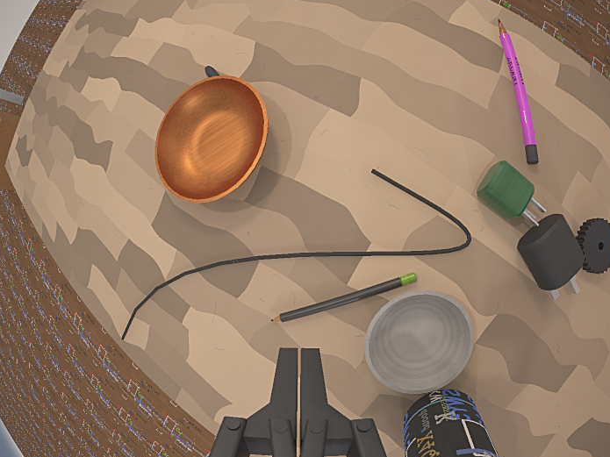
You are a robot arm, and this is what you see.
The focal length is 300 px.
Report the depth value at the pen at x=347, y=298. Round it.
Looks like 23 cm.
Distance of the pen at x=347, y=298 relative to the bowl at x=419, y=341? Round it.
Looks like 7 cm.
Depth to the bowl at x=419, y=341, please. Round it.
Somewhere near 21 cm.
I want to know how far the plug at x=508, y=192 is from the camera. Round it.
17 cm or so.
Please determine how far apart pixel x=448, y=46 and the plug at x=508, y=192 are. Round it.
Around 14 cm.
